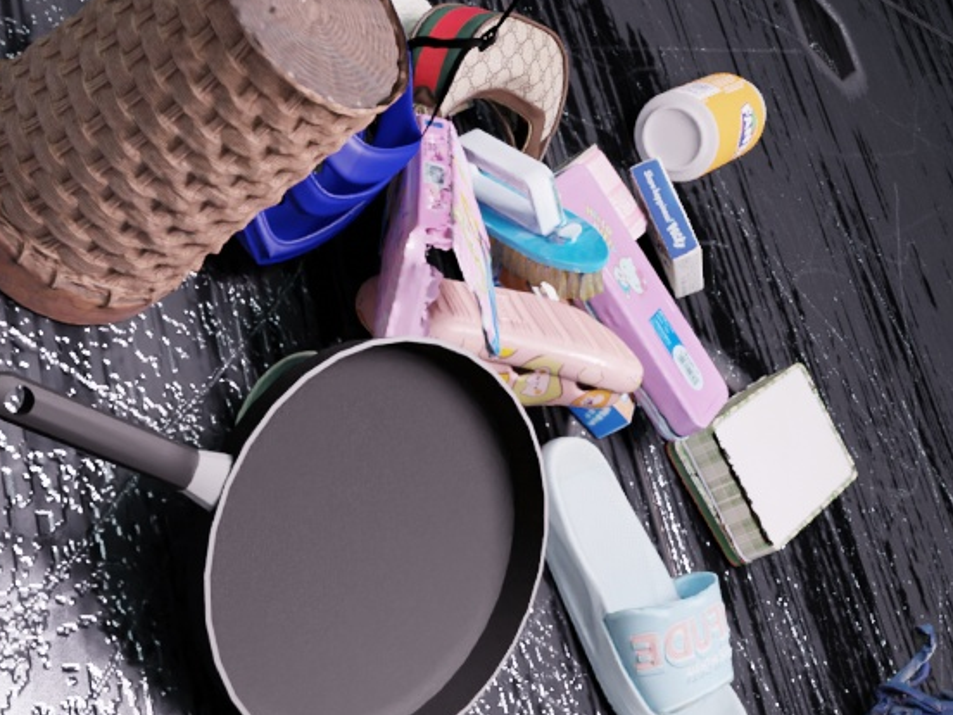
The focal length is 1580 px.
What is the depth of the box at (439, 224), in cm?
96.9
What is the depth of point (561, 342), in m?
1.132
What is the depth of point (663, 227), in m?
1.255
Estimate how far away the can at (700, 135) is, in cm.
142.4
